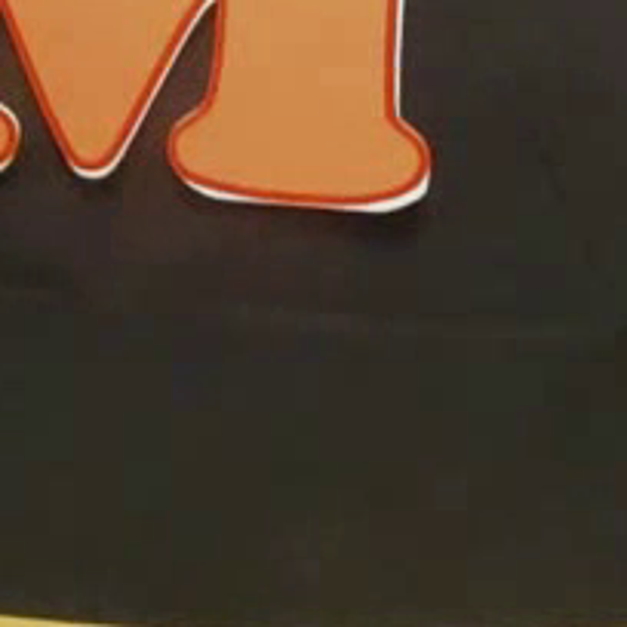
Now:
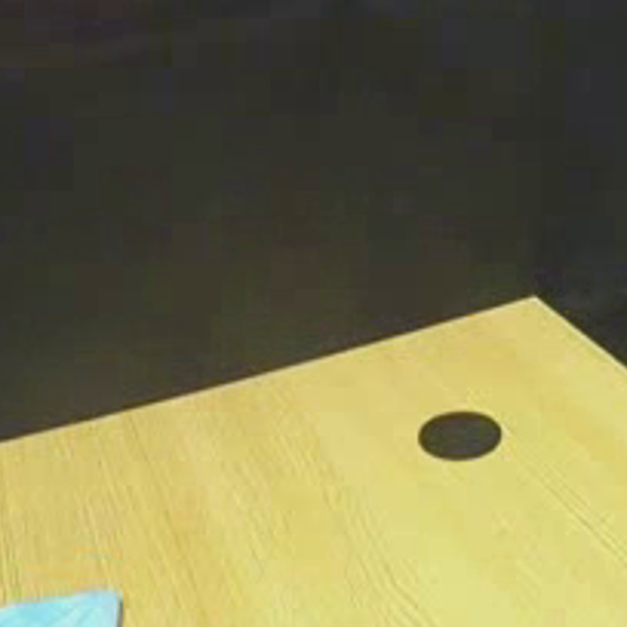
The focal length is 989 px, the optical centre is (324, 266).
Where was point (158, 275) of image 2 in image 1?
[381, 527]
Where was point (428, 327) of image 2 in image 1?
out of view
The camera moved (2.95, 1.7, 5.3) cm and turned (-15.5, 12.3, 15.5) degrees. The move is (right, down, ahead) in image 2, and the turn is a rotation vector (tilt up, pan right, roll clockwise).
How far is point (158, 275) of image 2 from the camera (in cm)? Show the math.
In image 1: (381, 527)
Lens distortion: too large to triangulate
Depth by eye ≈ 60.8 cm
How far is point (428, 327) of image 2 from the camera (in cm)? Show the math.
In image 1: out of view, so can't triangulate
Depth by eye ≈ 70.8 cm
